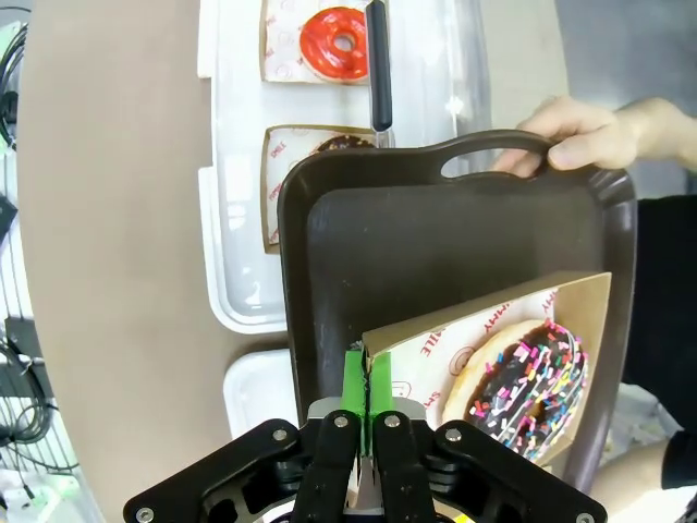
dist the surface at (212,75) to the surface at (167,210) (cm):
15.4
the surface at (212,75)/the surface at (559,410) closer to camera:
surface at (559,410)
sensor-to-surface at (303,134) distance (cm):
40.4
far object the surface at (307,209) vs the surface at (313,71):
surface at (313,71)
